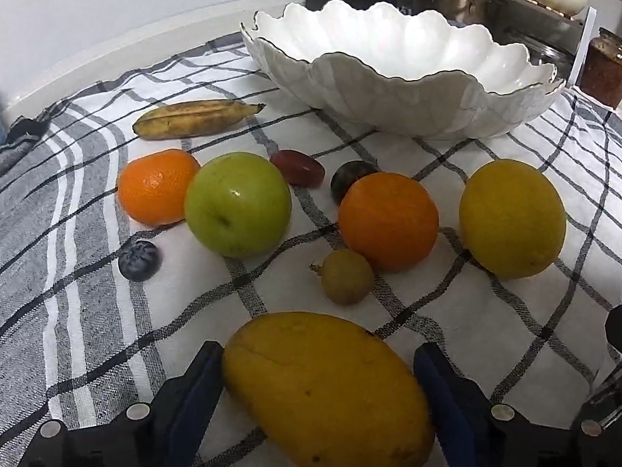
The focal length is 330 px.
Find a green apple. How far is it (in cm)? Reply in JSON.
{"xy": [238, 203], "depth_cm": 12.8}
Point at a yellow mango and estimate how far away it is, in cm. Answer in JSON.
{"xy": [329, 399], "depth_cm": 8.4}
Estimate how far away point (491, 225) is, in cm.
12.7
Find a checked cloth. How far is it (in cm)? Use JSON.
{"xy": [56, 230], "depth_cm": 16.8}
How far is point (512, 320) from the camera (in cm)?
13.7
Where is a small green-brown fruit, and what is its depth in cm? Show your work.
Position in the image: (348, 275)
Opposite edges: (329, 253), (361, 300)
Span in pixels = √((361 − 329)² + (300 − 253)²) = 57 px
True span ≈ 2.4 cm
Depth = focal length × true span ÷ span in pixels = 330 × 2.4 ÷ 57 = 13.9 cm
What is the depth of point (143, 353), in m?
0.124
